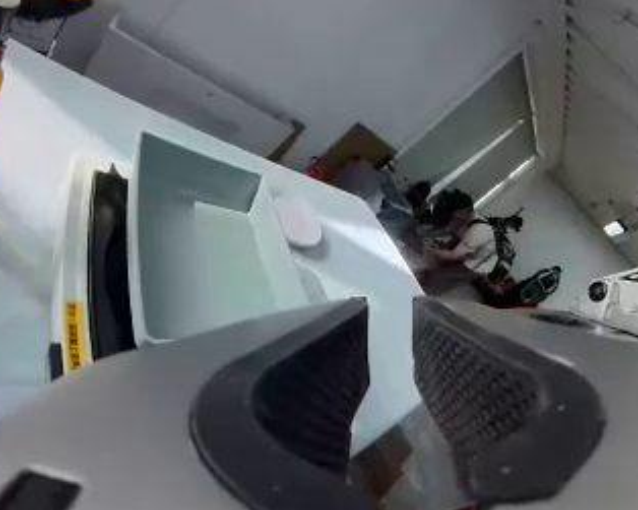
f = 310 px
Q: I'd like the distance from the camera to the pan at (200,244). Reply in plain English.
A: Looking through the camera, the pan at (200,244) is about 11.7 in away.
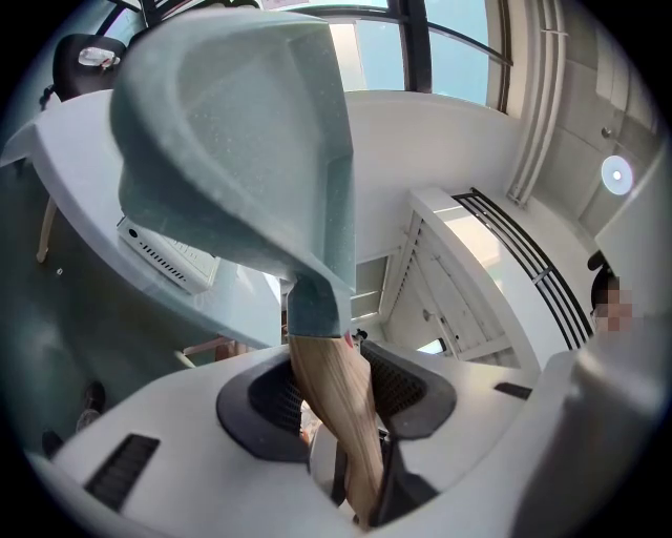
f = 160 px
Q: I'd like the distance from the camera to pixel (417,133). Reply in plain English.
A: Looking through the camera, pixel (417,133) is about 55.0 in away.
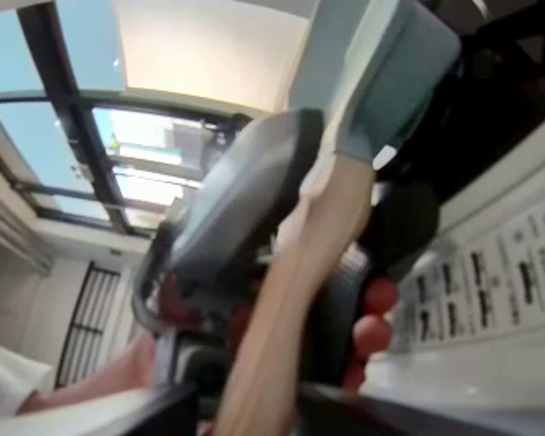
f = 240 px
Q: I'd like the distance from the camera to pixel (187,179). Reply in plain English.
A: Looking through the camera, pixel (187,179) is about 103.1 in away.
